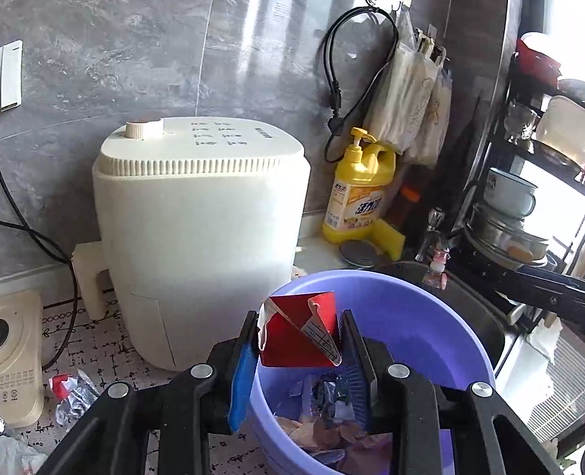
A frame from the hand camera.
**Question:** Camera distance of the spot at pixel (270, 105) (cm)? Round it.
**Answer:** 43 cm

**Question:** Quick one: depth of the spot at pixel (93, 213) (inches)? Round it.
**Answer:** 13 in

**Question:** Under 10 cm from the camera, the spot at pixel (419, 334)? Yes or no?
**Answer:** no

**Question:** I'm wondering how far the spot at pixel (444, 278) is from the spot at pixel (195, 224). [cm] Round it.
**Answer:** 45 cm

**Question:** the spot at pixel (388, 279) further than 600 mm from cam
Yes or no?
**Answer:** no

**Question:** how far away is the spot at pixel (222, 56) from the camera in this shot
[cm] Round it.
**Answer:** 34 cm

